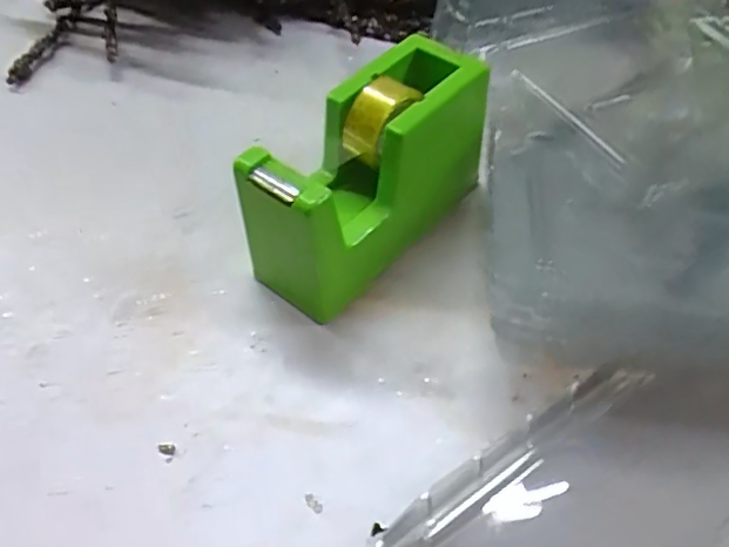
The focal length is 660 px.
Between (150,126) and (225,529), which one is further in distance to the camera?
(150,126)

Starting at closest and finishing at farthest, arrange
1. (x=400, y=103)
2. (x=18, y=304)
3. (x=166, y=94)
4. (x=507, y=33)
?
(x=400, y=103)
(x=18, y=304)
(x=507, y=33)
(x=166, y=94)

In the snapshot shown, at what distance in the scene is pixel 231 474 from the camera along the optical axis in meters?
0.273

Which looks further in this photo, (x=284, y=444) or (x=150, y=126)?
(x=150, y=126)

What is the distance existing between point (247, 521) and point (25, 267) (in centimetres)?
18.9

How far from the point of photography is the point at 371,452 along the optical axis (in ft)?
0.911

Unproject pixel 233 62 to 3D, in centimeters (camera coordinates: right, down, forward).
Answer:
(-8.9, -14.3, 44.8)

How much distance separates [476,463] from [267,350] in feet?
0.357

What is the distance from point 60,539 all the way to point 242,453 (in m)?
0.075

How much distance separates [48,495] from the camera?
0.267m

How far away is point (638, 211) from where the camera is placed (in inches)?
11.57

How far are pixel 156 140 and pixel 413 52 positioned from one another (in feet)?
0.690

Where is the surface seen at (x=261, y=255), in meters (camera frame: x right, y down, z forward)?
(-0.049, -0.009, 0.314)

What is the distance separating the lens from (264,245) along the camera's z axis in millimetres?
307

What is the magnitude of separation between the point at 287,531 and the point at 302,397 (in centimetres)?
5.9

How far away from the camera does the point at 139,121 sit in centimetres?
44.8

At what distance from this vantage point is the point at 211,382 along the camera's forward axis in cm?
29.9

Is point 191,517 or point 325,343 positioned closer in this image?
point 191,517

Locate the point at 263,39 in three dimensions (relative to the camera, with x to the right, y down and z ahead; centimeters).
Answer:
(-7.0, -16.3, 45.9)

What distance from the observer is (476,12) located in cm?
36.3

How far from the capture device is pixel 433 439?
0.281m

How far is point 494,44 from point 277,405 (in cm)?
23.6

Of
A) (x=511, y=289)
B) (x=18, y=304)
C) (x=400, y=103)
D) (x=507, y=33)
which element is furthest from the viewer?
(x=507, y=33)
